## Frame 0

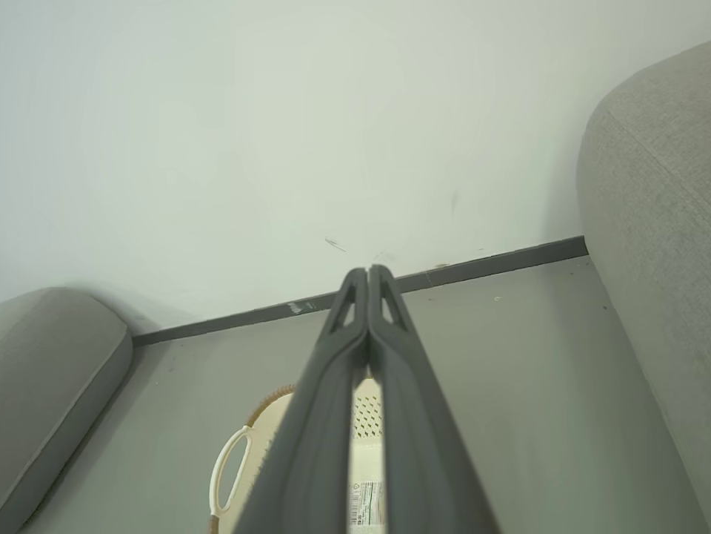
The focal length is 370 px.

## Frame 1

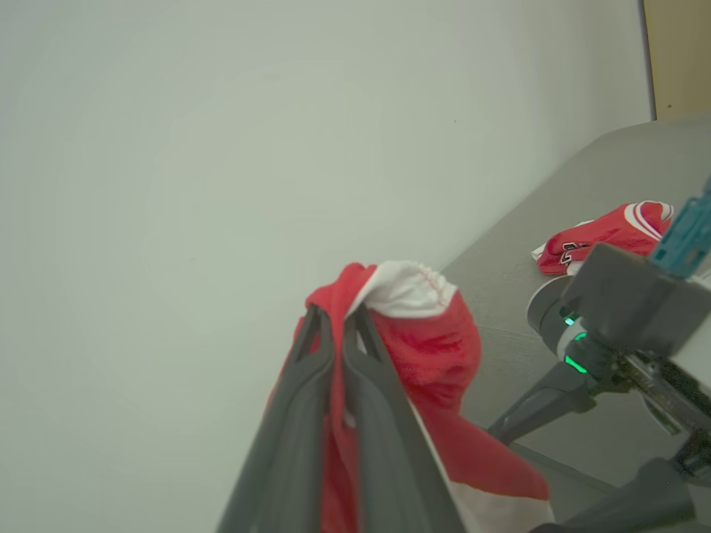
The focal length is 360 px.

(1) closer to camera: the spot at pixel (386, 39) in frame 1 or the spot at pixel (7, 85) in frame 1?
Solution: Closer: the spot at pixel (7, 85) in frame 1
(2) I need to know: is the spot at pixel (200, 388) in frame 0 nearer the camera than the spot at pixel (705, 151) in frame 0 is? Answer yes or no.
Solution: no
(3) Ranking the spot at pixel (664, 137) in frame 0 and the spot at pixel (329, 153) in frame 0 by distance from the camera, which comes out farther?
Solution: The spot at pixel (329, 153) in frame 0 is the farther one.
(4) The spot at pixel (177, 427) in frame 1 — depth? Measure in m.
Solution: The camera is 0.52 meters from the spot at pixel (177, 427) in frame 1.
